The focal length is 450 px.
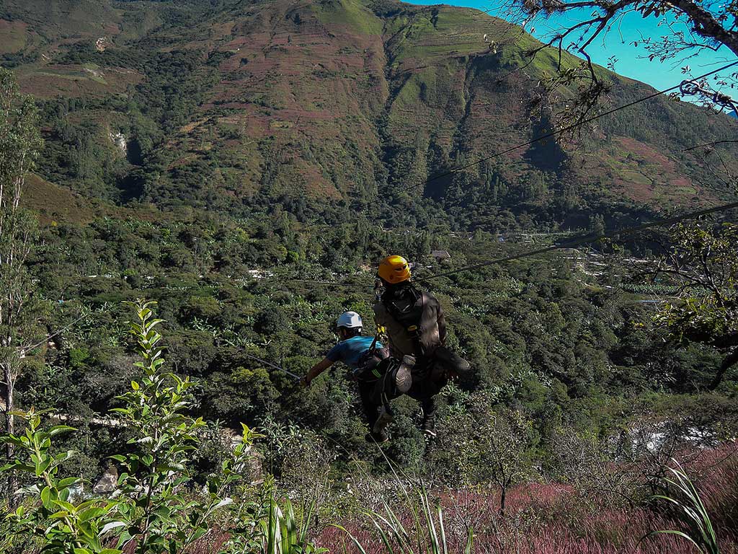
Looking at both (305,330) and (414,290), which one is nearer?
(414,290)

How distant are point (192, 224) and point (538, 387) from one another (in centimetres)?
4392

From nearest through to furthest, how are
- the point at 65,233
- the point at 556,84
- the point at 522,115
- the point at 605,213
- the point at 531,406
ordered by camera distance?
1. the point at 556,84
2. the point at 522,115
3. the point at 531,406
4. the point at 65,233
5. the point at 605,213

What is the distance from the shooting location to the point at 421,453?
1819cm

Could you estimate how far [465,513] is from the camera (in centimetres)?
454

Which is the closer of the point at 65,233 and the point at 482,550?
the point at 482,550

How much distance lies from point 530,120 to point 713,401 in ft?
47.9

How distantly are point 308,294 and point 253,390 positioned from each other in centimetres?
2064

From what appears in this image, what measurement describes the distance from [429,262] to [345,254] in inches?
406

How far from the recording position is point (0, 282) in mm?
13062

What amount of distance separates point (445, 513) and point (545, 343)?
108ft

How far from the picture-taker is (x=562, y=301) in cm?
4459

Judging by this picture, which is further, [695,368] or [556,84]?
[695,368]

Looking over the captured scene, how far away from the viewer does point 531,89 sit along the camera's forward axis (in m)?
5.01

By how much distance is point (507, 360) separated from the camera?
3338 cm

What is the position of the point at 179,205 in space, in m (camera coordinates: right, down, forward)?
(-33.34, -12.64, 79.25)

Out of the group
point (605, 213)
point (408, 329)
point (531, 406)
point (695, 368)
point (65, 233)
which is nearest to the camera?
point (408, 329)

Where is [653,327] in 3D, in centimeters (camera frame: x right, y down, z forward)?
(364, 65, 575)

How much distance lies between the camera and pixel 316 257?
180ft

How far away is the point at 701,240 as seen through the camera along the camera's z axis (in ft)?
17.0

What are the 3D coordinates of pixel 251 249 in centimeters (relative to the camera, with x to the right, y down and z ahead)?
(-1367, -324, 5250)

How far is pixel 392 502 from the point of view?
870cm

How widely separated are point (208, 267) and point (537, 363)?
34323 millimetres
